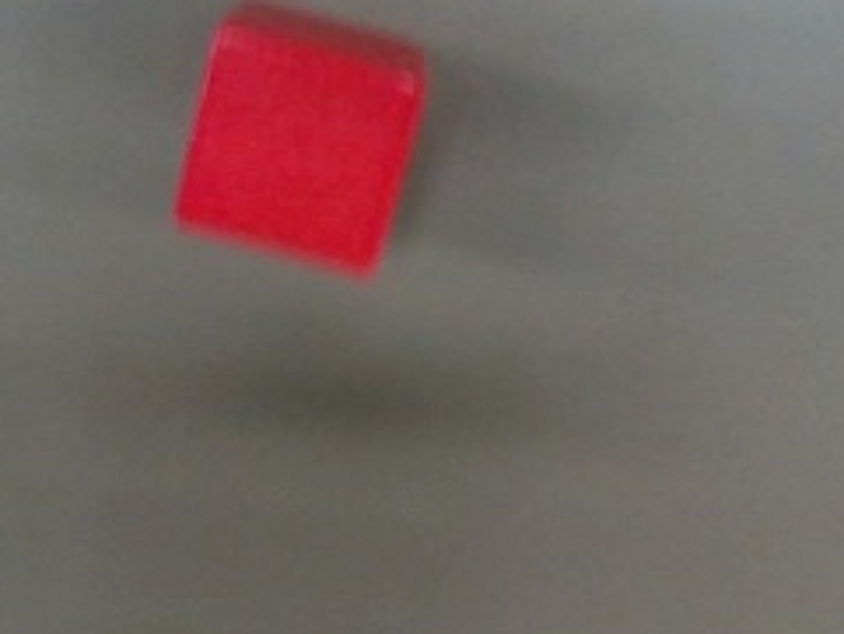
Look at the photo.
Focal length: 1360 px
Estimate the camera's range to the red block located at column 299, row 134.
about 32.9 cm
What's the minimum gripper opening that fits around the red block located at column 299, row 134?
about 5.4 cm
